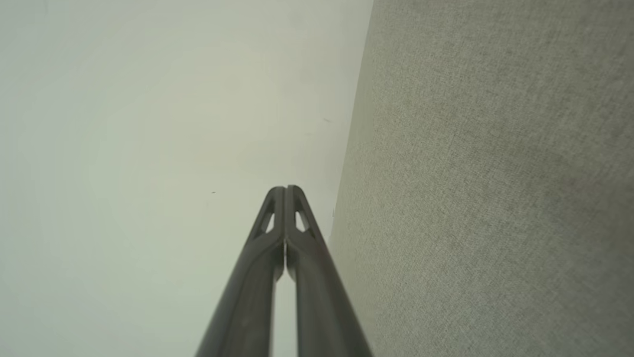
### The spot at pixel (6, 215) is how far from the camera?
51.7 centimetres

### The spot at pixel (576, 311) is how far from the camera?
12.6 centimetres

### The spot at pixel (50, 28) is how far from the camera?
43.2 centimetres

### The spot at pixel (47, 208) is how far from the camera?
53.2 centimetres

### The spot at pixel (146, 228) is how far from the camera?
57.9 centimetres

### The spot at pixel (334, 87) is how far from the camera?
58.0 centimetres

